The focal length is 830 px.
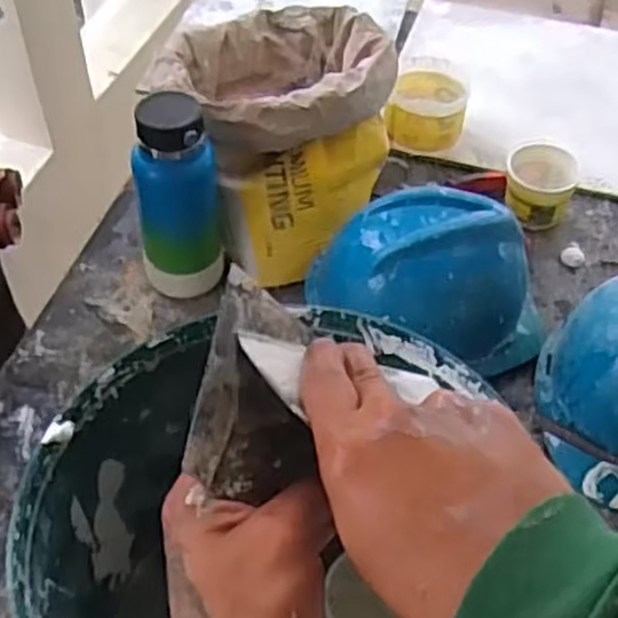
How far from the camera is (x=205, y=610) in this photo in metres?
0.317

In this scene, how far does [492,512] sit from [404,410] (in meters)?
0.051

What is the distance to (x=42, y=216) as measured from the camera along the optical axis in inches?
71.14

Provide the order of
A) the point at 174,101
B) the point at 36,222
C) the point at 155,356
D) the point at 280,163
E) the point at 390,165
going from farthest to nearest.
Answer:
the point at 36,222 → the point at 390,165 → the point at 280,163 → the point at 174,101 → the point at 155,356

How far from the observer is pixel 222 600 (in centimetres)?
31.7

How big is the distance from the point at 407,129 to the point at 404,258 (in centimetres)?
37.0

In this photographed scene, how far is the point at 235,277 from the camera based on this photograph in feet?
1.247

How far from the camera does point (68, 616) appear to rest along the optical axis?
516 millimetres

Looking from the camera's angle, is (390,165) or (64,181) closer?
(390,165)

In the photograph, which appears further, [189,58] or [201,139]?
[189,58]

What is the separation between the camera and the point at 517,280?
87.9 centimetres

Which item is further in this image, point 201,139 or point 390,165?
point 390,165

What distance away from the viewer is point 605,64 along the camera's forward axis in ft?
4.301

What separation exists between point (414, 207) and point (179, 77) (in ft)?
1.008

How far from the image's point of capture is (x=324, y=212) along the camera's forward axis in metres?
0.954

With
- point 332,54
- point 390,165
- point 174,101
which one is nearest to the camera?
point 174,101

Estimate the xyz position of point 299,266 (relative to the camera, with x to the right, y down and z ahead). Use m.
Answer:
(-0.011, -0.050, 0.977)

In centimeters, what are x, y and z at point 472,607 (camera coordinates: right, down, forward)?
(5.5, 10.0, 27.9)

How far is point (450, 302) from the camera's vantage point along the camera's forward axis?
0.845m

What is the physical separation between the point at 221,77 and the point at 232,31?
0.057 m

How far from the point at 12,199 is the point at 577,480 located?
3.959 feet

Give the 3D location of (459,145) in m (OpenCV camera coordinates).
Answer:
(0.206, -0.223, 1.147)

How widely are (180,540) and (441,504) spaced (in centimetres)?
11.0
